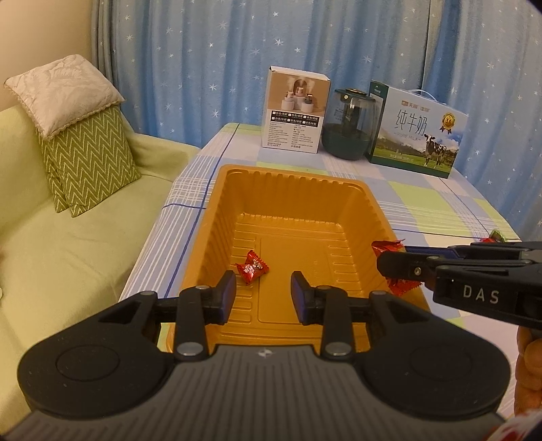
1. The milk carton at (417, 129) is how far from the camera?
I'd estimate 524 mm.
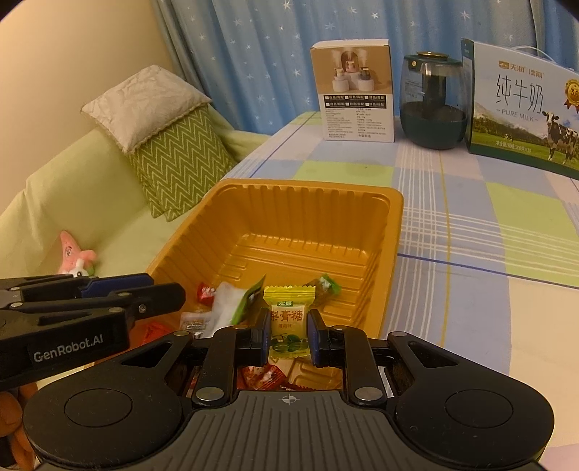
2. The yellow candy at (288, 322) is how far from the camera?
I'd estimate 139 mm.
